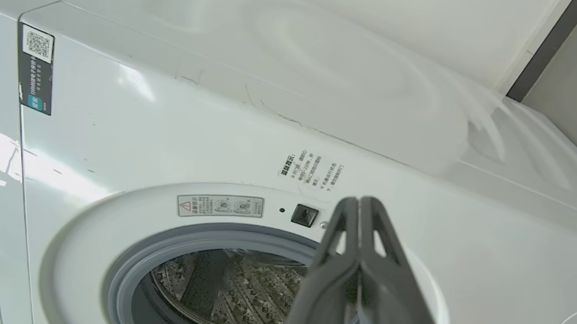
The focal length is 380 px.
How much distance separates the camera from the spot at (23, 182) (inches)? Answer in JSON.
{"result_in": 14.7}
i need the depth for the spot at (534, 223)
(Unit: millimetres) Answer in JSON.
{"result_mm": 327}
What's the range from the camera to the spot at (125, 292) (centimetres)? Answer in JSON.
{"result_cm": 46.6}
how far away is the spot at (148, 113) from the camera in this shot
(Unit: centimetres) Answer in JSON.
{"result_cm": 31.6}
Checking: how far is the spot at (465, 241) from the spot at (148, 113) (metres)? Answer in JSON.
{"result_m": 0.301}
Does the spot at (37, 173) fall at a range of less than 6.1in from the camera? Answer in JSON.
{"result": false}
